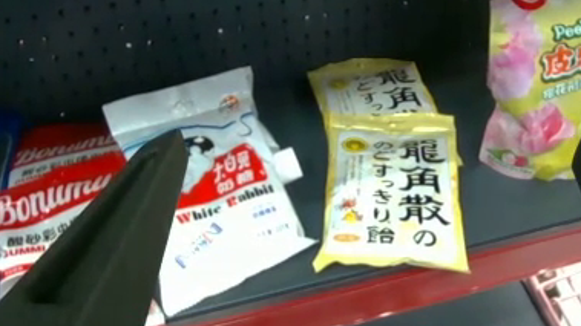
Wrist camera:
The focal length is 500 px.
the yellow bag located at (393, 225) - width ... 122 mm.
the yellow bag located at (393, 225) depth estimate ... 445 mm.
